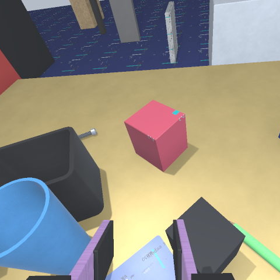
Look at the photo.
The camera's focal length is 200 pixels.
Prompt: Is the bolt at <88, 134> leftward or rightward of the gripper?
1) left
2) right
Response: 1

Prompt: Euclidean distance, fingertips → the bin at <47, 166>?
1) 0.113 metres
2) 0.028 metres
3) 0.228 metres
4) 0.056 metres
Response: 3

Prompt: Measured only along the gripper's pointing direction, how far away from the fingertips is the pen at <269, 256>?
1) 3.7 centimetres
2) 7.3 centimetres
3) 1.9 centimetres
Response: 2

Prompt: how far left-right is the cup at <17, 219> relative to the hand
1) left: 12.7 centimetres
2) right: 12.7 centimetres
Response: 1

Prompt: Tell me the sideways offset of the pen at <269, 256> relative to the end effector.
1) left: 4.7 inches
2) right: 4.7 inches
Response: 2

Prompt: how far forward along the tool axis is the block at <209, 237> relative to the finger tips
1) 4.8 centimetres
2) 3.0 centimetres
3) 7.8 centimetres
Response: 1

